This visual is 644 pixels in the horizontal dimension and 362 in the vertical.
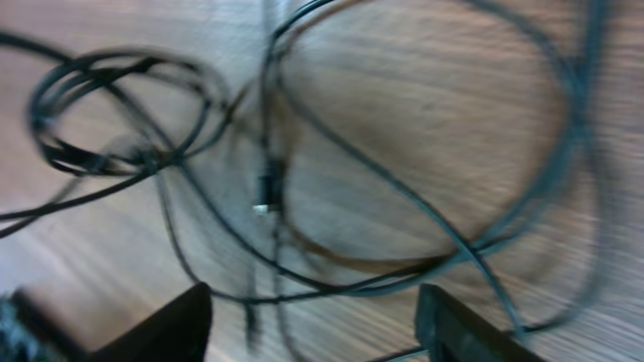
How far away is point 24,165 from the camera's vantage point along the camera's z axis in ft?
1.108

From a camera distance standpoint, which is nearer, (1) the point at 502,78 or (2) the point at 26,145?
(1) the point at 502,78

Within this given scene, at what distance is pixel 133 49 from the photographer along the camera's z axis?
217mm

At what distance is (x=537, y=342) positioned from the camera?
0.132 metres

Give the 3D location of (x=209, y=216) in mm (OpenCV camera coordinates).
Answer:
(-71, 24, 213)

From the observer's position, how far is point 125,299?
29.2 centimetres

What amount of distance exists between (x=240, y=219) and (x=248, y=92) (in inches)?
2.99

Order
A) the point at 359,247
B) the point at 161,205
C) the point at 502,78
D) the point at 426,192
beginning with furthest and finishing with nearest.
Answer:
the point at 161,205 > the point at 359,247 > the point at 426,192 > the point at 502,78

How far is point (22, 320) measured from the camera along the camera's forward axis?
0.385 meters

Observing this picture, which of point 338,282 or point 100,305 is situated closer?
point 338,282

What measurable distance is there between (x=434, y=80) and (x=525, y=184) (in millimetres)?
53

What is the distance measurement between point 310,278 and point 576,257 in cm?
12.1

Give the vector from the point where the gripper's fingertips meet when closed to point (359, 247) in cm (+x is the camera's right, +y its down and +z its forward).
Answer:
(2.1, -0.1, 6.9)

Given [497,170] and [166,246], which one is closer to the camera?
[497,170]

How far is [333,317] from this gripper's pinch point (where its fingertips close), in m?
0.095

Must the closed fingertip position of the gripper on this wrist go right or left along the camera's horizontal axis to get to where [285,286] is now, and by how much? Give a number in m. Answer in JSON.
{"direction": "left", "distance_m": 0.020}

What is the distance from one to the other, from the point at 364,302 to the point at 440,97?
10.6cm

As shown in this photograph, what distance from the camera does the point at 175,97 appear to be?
206 mm

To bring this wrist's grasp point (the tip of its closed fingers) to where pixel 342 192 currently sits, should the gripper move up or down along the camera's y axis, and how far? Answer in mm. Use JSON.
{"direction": "up", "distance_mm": 29}

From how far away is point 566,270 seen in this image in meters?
0.122

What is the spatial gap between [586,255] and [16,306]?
1.855 ft

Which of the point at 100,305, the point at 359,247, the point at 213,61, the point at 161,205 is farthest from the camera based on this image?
the point at 100,305

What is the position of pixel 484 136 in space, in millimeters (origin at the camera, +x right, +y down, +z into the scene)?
(65, -17, 127)

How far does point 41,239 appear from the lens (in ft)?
1.167

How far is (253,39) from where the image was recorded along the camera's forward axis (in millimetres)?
170

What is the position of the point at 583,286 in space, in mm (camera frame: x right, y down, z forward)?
(99, 40, 121)

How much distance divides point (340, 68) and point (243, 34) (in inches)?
2.39
